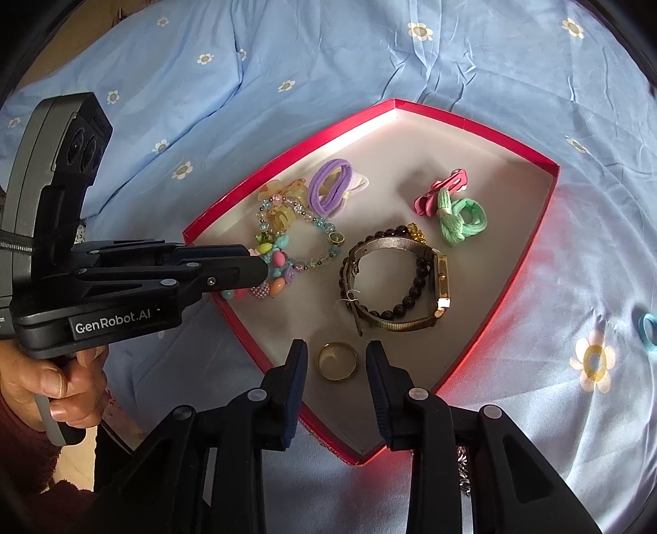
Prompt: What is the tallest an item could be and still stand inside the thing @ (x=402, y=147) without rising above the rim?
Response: 1.0 in

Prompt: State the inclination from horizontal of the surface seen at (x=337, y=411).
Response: 2 degrees

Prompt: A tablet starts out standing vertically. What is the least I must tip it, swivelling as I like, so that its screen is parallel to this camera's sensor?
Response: 52 degrees

